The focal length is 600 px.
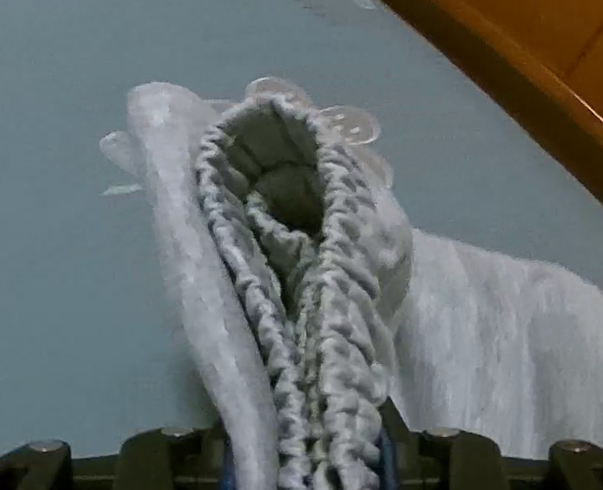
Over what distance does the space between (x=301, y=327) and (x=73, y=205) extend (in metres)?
0.261

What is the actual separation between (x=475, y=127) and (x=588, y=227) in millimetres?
155

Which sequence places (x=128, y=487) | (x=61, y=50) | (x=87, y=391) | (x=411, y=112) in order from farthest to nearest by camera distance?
1. (x=411, y=112)
2. (x=61, y=50)
3. (x=87, y=391)
4. (x=128, y=487)

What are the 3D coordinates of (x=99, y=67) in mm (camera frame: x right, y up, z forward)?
(-159, 140, 440)

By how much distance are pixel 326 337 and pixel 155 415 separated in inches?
7.50

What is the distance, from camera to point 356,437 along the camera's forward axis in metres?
0.110

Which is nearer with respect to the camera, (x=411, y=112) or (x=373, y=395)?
(x=373, y=395)

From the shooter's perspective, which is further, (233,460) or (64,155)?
(64,155)

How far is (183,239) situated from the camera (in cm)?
12.8

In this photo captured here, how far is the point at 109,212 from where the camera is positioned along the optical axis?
35.5 centimetres

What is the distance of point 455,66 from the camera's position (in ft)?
2.209

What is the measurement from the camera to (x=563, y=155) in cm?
62.3

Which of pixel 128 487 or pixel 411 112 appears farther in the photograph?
pixel 411 112

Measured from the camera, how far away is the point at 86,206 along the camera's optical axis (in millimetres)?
350

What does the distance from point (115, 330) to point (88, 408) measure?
4.8 cm

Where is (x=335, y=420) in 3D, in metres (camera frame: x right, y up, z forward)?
(0.006, -0.033, 0.112)

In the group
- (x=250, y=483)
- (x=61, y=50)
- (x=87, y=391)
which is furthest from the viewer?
(x=61, y=50)

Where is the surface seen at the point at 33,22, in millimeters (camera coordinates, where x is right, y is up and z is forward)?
(-225, 188, 445)

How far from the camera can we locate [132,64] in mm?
457

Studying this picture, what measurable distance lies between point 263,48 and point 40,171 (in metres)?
0.269

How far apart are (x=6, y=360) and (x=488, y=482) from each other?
0.256 m

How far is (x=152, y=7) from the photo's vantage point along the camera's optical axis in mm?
524

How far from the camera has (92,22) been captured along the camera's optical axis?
1.563ft
